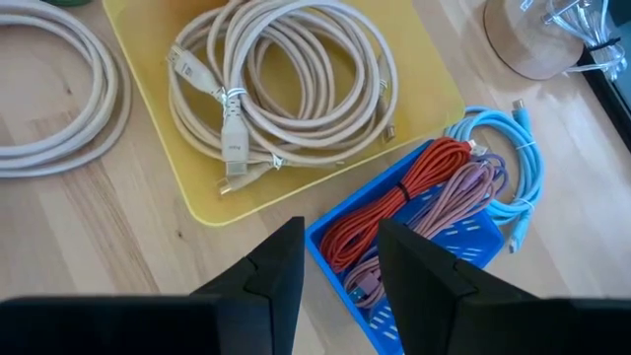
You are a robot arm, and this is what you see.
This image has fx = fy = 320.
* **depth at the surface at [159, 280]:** 245mm
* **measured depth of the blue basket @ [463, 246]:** 302mm
